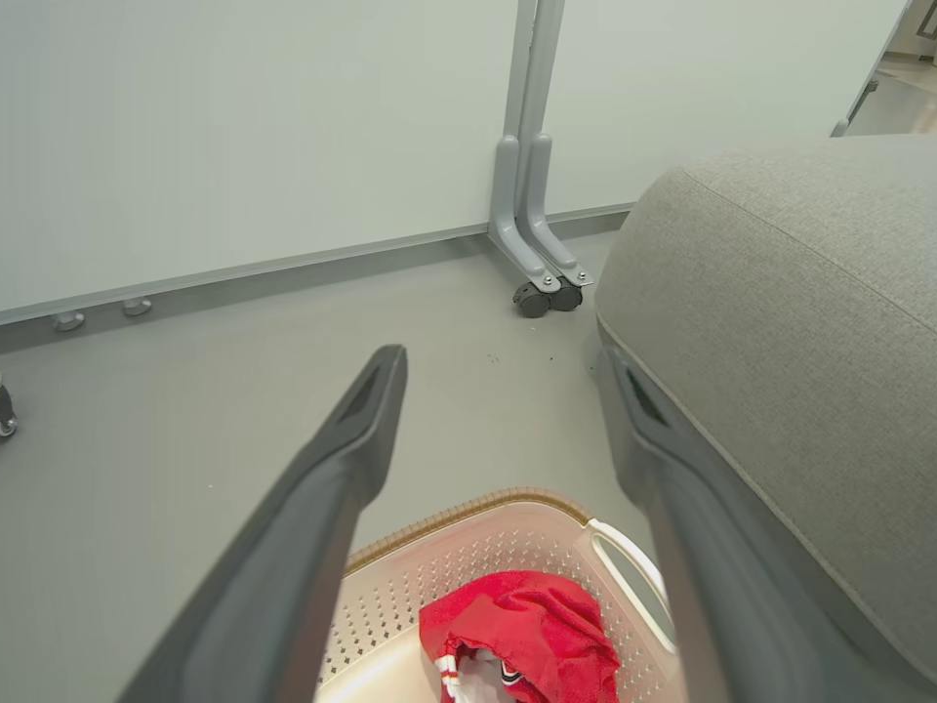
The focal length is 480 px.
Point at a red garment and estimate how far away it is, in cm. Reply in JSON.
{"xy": [519, 613], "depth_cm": 35.6}
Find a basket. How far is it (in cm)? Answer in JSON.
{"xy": [519, 528], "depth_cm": 42.4}
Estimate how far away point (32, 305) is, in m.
0.590
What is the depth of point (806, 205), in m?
0.443
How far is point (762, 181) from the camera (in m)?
0.479
